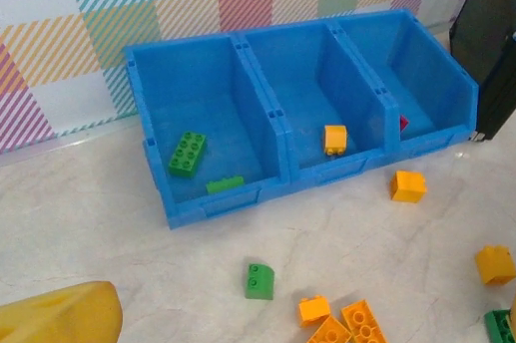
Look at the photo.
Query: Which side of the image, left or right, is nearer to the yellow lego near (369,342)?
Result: right
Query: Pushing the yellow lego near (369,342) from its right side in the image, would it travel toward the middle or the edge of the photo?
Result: the middle
